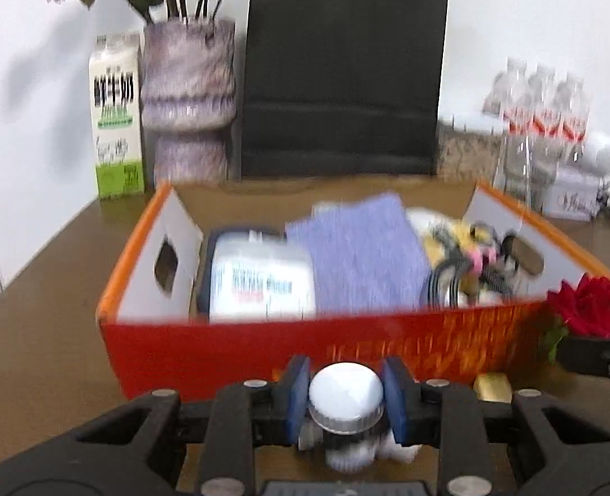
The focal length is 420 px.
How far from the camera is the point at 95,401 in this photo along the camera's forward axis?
0.766ft

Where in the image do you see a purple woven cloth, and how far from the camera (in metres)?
[361,255], 0.316 metres

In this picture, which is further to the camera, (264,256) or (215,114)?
(215,114)

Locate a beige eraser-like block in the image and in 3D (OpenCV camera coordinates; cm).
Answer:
(493, 387), at (11.6, 8.7, 23.3)

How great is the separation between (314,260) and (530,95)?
510 mm

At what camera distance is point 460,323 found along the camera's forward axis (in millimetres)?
219

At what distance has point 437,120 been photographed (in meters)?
0.522

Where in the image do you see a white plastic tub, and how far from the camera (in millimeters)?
(261,285), 248 millimeters

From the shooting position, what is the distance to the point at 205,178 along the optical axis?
0.567 m

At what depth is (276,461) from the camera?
20.3 cm

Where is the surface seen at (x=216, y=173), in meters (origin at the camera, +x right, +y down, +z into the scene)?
(-0.125, -0.104, 0.580)

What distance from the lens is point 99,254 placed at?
0.415 meters

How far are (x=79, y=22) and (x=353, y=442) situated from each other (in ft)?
2.340

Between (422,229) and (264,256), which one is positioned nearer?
(264,256)

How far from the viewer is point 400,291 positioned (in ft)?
0.950

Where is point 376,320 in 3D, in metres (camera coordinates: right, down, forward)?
(0.036, 0.037, 0.208)

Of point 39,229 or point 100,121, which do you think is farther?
point 39,229

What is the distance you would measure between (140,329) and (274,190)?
24.2cm

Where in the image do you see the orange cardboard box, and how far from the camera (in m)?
(249, 353), 0.209 m

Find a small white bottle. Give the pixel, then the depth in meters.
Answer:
(346, 406), 0.120 meters

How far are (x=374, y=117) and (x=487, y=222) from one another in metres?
0.212

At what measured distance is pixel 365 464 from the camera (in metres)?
0.197
